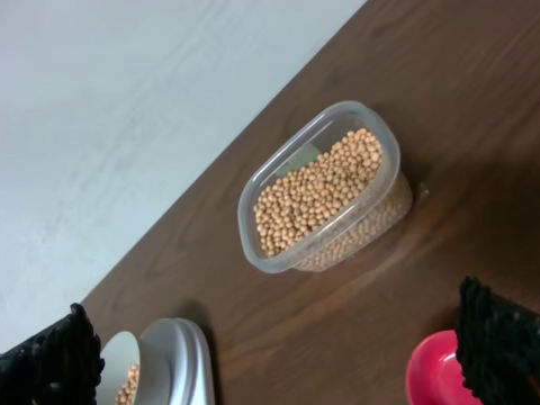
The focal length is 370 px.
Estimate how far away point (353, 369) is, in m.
0.291
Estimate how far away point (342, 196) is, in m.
0.317
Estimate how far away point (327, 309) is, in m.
0.332
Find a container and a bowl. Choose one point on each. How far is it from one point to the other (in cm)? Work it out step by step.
Container: at (378, 207), depth ≈ 28.4 cm
Bowl: at (126, 352), depth ≈ 43.3 cm
Offset across the image ≈ 30.8 cm
Depth offset = 43.3 − 28.4 = 14.9 cm
Total distance = √(offset across the image² + depth offset²) = √(30.8² + 14.9²) = 34.2 cm
